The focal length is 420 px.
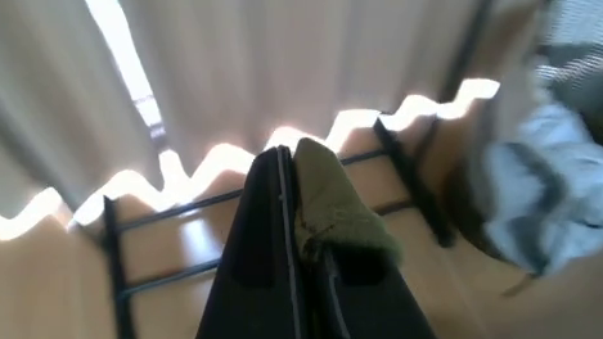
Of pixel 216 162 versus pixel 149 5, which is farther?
pixel 216 162

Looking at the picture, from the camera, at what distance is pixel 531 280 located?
0.96m

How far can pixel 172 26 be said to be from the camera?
754 mm

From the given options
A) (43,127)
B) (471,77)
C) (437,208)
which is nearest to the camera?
(43,127)

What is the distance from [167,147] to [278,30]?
14.06 inches

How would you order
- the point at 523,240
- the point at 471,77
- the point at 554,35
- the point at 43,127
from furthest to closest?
the point at 471,77, the point at 554,35, the point at 43,127, the point at 523,240

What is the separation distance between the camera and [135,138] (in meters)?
0.88

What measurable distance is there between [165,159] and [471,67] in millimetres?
812

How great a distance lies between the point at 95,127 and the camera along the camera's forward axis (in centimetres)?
89.7

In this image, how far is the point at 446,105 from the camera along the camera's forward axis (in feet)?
3.98

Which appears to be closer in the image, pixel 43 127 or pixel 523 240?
pixel 523 240

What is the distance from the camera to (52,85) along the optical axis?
2.520 ft

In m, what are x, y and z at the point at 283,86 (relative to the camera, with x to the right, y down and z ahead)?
(-0.045, -0.196, 0.998)

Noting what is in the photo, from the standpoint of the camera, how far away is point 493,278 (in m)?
0.96

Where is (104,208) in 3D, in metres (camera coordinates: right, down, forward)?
(-0.491, 0.097, 1.010)

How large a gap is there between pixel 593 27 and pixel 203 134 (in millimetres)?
850

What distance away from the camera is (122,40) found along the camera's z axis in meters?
0.70

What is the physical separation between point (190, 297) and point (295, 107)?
0.51m

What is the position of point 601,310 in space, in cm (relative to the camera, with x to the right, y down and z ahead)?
(61.9, 29.4, 93.7)

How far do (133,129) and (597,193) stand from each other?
78.9 cm

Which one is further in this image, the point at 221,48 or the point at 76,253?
the point at 76,253

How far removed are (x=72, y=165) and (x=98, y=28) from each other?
1.256 ft

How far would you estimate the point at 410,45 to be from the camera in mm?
993
